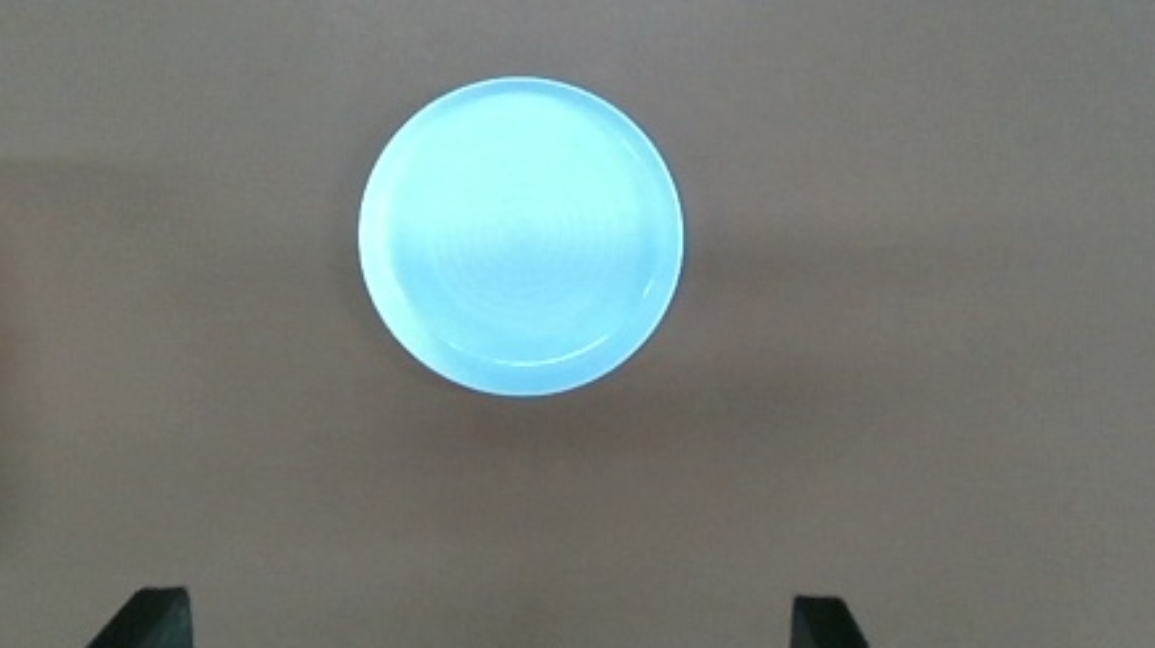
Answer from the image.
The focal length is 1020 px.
i need the depth for the light blue plate at (523, 230)
Give it in centimetres. Reply in plain English.
Answer:
The distance from the camera to the light blue plate at (523, 230) is 59.6 cm.
Would a ruler show the light blue plate at (523, 230) as wider than 8 cm? (yes/no)
Answer:
yes
